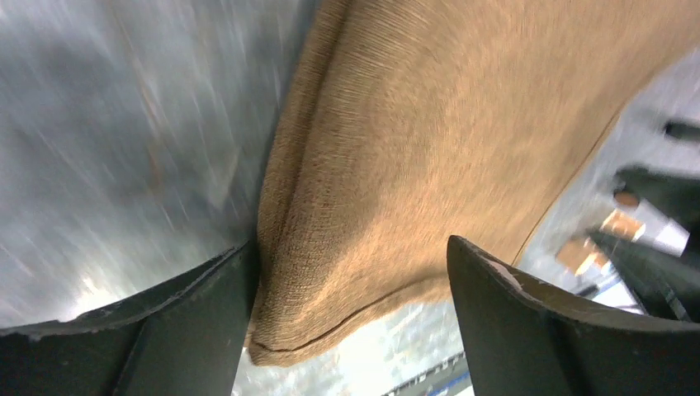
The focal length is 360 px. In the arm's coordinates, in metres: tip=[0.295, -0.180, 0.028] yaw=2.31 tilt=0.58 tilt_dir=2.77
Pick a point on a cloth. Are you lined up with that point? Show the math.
Cloth: at (458, 98)
Spot straight below the gripper: (344, 236)
Error right in the image: about 0.064 m
Error up in the image: about 0.045 m
Image right, in the arm's axes = (cos(yaw), sin(yaw)) = (cos(2.31), sin(2.31)) = (-0.674, 0.739)
Image up, in the arm's axes = (-sin(yaw), cos(yaw)) = (-0.739, -0.674)
Move = error right * image right + error up * image up = 0.064 * (-0.674, 0.739) + 0.045 * (-0.739, -0.674) = (-0.076, 0.017) m
Goal = tip + move = (0.295, -0.180) + (-0.076, 0.017) = (0.219, -0.163) m
Length of the move = sqrt((-0.076)^2 + 0.017^2) = 0.078 m
Lined up (within 0.02 m)? 0.078 >= 0.02, so no
